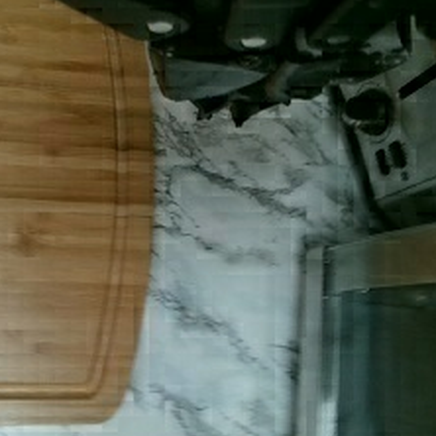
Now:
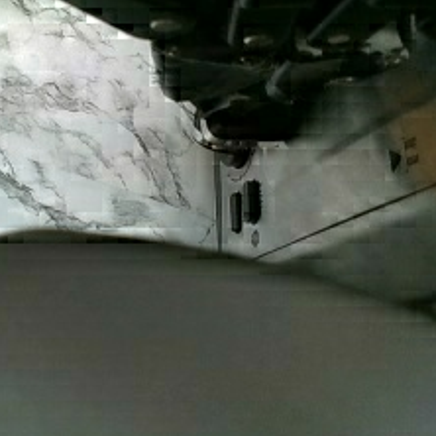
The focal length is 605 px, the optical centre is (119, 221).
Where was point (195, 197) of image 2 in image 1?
[333, 156]
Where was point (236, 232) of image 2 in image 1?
[386, 174]
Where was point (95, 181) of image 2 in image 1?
[270, 163]
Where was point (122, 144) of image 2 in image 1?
[279, 134]
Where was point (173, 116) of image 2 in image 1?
[304, 107]
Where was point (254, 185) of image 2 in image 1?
[395, 145]
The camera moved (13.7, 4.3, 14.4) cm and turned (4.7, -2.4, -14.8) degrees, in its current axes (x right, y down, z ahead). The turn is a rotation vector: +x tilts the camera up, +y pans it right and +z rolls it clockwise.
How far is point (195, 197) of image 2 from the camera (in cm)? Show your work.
Same point in image 1: (333, 156)
Lens distortion: small
With the camera's turn undone = (333, 156) rotated by (-4.7, 2.4, 14.8) degrees = (365, 265)
Disparity in x = 365 - 195 = 170 px
Pixels from centre = 365 - 119 = 246 px
Depth = (focal length · move right - pixels from centre · move ahead) / disparity = (605 · 13.7 - 246 · 14.4) / 170 = (8288.5 - 3542.4) / 170 = 4746.1 / 170 = 27.9 cm
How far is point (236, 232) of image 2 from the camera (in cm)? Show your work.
Same point in image 1: (386, 174)
Lens distortion: small
With the camera's turn undone = (386, 174) rotated by (-4.7, 2.4, 14.8) degrees = (414, 297)
Disparity in x = 414 - 236 = 178 px
Pixels from centre = 414 - 119 = 295 px
Depth = (focal length · move right - pixels from centre · move ahead) / disparity = (605 · 13.7 - 295 · 14.4) / 178 = (8288.5 - 4248) / 178 = 4040.5 / 178 = 22.7 cm
